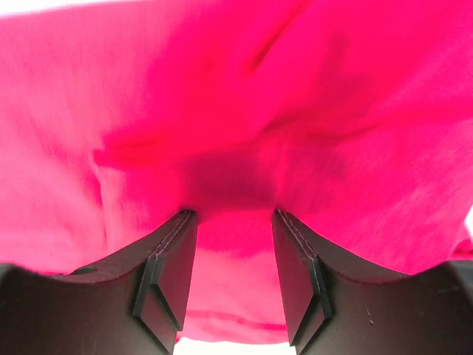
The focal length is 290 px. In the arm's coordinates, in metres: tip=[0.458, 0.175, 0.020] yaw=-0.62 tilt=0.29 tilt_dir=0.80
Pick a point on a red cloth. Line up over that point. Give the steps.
Red cloth: pixel (232, 110)
Spot straight below the gripper: (229, 213)
Error right in the image ≈ 0.002 m
Error up in the image ≈ 0.056 m
Image right, in the arm's axes = (cos(yaw), sin(yaw)) = (cos(-0.62), sin(-0.62)) = (0.814, -0.581)
Image up, in the arm's axes = (-sin(yaw), cos(yaw)) = (0.581, 0.814)
Move = error right * image right + error up * image up = 0.002 * (0.814, -0.581) + 0.056 * (0.581, 0.814) = (0.034, 0.044) m
Goal = tip + move = (0.458, 0.175) + (0.034, 0.044) = (0.492, 0.219) m
Distance to move = sqrt(0.034^2 + 0.044^2) = 0.056 m
Lined up before moving (within 0.02 m)? 0.056 >= 0.02, so no
